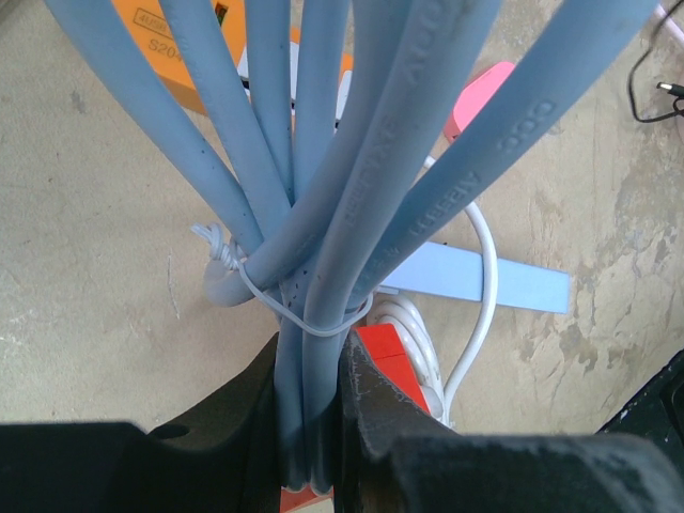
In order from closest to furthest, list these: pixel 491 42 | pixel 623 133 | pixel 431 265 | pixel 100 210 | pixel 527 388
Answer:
pixel 100 210
pixel 431 265
pixel 491 42
pixel 527 388
pixel 623 133

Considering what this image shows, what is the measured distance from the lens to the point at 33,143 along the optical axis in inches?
8.28

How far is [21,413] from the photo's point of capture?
8.35 inches

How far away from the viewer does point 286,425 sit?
0.099 m

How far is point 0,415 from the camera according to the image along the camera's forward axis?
0.209 m

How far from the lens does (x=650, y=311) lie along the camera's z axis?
1.287ft

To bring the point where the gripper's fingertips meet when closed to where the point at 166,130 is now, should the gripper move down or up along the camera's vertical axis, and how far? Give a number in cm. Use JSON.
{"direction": "up", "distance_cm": 4.6}

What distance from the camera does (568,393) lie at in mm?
355

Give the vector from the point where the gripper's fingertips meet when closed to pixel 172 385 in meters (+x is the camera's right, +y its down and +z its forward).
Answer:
(-0.081, 0.042, 0.091)

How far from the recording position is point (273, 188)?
3.32 inches

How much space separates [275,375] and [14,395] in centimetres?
17.8

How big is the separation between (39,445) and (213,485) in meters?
0.022

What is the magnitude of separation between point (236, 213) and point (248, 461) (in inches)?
1.74

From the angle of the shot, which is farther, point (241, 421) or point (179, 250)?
point (179, 250)

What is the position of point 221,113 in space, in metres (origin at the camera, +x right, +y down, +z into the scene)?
(-0.021, -0.025, 0.079)

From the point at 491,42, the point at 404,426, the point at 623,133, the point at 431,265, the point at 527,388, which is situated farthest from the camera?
the point at 623,133

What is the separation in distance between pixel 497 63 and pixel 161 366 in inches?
10.82

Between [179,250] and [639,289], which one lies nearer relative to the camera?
[179,250]

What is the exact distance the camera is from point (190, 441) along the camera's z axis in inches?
2.69

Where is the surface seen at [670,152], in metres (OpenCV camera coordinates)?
(0.286, -0.091, 0.395)

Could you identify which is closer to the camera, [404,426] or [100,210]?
[404,426]

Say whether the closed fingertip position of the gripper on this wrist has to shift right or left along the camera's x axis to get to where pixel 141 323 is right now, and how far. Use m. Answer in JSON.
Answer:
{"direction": "left", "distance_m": 0.094}

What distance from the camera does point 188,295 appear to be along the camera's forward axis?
0.788 feet

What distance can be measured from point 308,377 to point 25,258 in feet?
0.596

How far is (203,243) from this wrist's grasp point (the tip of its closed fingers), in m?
0.119

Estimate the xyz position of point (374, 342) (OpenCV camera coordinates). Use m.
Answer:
(0.014, 0.037, 0.200)

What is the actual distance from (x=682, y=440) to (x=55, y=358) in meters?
0.494
